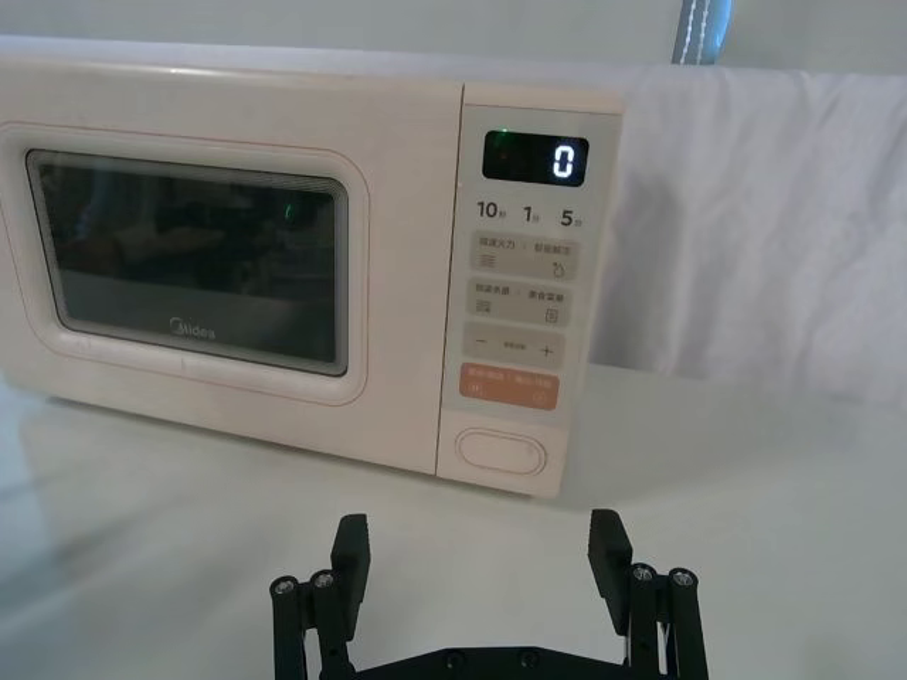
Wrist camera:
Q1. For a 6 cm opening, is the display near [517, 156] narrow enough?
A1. Yes.

